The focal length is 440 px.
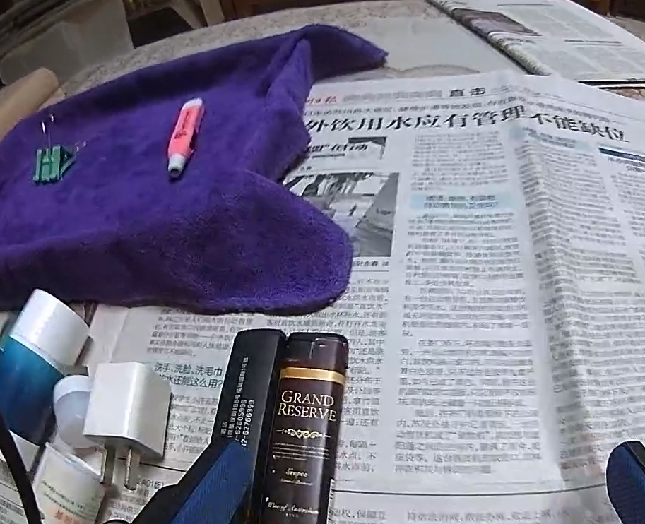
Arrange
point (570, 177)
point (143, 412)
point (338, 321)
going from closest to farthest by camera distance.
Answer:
point (143, 412), point (338, 321), point (570, 177)

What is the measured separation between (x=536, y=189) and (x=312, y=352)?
0.13 metres

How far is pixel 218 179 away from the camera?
0.583ft

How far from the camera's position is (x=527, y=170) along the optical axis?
19.9 centimetres

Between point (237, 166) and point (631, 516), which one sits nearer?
point (631, 516)

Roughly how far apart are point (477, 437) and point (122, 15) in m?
1.85

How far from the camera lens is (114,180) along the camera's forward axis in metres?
0.27

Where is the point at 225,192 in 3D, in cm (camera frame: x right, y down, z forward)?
(-3.9, -2.8, 17.1)

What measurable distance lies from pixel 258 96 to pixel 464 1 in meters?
0.28

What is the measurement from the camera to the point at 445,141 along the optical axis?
0.23m

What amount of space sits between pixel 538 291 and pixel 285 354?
0.10 meters

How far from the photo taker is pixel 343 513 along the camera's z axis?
4.74 inches

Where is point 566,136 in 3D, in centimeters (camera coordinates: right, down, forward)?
(13.5, -7.7, 21.6)

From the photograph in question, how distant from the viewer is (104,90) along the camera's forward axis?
13.44 inches

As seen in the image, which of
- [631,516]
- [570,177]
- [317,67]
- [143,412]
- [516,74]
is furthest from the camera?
[317,67]

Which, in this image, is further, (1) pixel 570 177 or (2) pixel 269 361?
(1) pixel 570 177

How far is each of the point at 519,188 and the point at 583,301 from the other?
0.228 feet

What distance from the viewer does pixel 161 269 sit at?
6.98 inches

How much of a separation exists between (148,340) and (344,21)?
0.38 metres

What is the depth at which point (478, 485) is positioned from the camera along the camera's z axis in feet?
0.38

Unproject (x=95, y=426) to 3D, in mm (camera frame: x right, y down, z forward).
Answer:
(-84, 53, 132)

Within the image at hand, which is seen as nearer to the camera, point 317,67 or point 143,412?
point 143,412

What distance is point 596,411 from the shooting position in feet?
0.38
